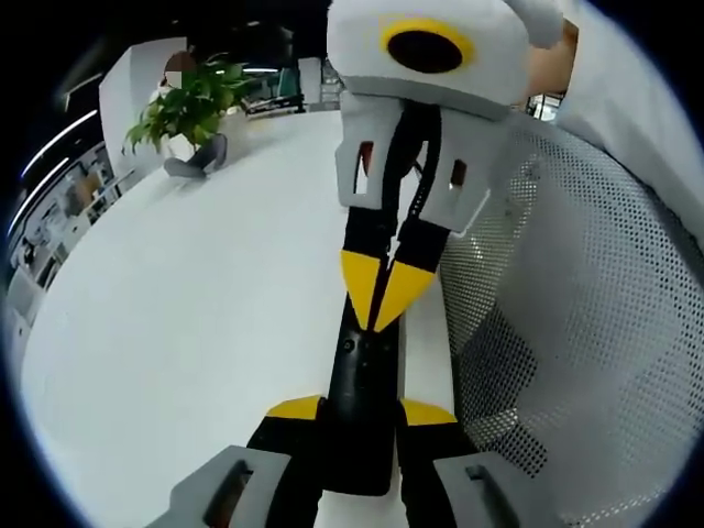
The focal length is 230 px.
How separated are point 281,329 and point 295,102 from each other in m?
1.798

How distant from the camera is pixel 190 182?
1.306ft

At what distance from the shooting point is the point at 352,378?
0.416ft

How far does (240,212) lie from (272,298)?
171 mm

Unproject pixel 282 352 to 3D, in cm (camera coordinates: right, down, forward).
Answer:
(-5.7, 4.7, 14.8)

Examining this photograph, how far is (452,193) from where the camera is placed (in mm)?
100

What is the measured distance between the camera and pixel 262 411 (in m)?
0.119

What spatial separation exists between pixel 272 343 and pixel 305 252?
97 mm

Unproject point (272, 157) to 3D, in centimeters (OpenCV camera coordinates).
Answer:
(-20.8, -28.1, 43.6)

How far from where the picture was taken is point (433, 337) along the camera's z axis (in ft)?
0.511

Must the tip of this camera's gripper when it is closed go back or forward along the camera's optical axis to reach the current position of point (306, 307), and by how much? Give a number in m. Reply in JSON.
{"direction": "forward", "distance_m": 0.049}

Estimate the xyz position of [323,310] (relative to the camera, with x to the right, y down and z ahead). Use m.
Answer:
(-0.031, 0.020, 0.172)

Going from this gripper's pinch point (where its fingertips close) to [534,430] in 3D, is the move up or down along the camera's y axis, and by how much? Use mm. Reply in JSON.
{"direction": "down", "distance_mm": 53}

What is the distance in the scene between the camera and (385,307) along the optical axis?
0.421ft

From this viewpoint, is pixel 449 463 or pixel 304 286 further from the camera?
pixel 304 286

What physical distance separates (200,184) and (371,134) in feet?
1.558

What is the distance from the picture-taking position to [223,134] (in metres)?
0.397

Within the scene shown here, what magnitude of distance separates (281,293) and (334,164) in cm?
29.9

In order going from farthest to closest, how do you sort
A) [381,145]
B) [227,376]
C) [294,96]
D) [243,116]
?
[294,96] → [243,116] → [227,376] → [381,145]

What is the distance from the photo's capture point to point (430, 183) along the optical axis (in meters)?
0.102

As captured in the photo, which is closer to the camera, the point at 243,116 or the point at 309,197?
the point at 309,197

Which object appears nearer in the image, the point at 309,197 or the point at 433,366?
the point at 433,366

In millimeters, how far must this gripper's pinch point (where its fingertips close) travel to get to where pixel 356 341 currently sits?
23

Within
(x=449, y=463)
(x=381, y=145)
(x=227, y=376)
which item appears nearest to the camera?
(x=449, y=463)

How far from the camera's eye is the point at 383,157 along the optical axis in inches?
3.98

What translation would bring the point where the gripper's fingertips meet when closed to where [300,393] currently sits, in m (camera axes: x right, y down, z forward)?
(-0.037, 0.017, 0.005)

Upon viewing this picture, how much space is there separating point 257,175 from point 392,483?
1.519ft
